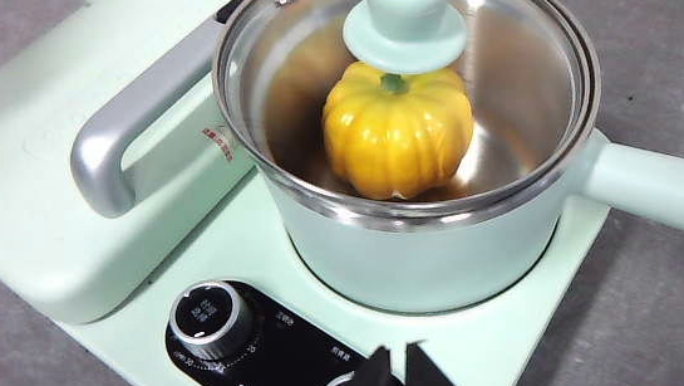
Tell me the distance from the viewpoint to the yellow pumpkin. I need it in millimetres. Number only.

278

